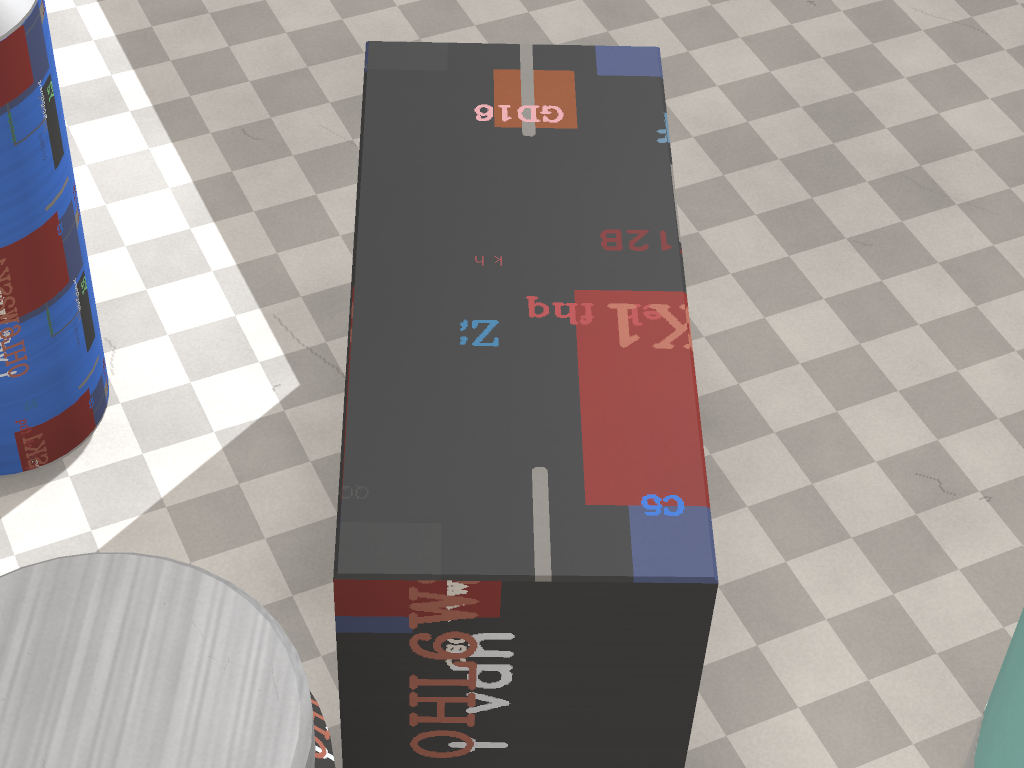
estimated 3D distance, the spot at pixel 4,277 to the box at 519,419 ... 5.2 inches
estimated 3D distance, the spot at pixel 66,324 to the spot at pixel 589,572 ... 6.6 inches
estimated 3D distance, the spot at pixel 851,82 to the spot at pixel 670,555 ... 11.5 inches
